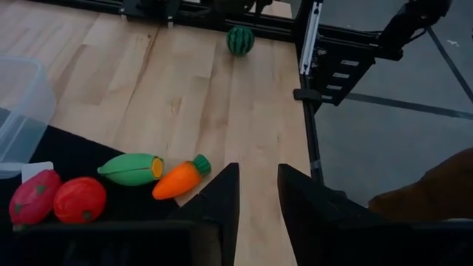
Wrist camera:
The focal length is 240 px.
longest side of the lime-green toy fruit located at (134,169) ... 0.09 meters
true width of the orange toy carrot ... 0.04 meters
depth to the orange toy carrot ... 0.34 meters
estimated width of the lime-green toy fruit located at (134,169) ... 0.04 meters
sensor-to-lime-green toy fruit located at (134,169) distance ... 0.32 meters
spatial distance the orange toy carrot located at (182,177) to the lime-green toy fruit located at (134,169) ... 0.07 meters
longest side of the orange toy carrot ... 0.09 meters
